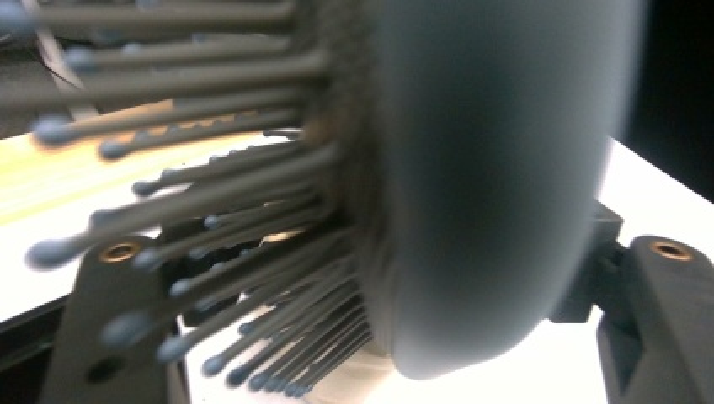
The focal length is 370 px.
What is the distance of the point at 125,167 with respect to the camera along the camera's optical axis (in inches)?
10.83

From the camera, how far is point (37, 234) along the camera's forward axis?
8.36 inches

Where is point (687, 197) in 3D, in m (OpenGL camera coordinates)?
(0.332, 0.004, -0.361)

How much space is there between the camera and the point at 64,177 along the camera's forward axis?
0.853 feet

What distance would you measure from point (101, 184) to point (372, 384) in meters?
0.23

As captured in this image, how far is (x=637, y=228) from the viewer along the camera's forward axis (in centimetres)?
32.1

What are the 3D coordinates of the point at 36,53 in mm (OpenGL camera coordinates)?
(-1108, 515, -1257)

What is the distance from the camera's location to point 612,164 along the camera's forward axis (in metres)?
0.37

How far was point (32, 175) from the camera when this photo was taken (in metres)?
0.26

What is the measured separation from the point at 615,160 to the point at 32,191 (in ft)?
1.67

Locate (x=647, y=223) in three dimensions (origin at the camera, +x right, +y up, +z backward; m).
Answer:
(0.264, -0.020, -0.326)

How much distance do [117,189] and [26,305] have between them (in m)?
0.08

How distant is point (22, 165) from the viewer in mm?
259

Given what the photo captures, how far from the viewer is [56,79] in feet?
3.91

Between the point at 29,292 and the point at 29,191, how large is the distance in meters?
0.09

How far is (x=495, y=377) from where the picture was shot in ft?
0.70

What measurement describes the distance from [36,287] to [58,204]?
0.07 metres

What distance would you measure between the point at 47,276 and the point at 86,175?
0.09m
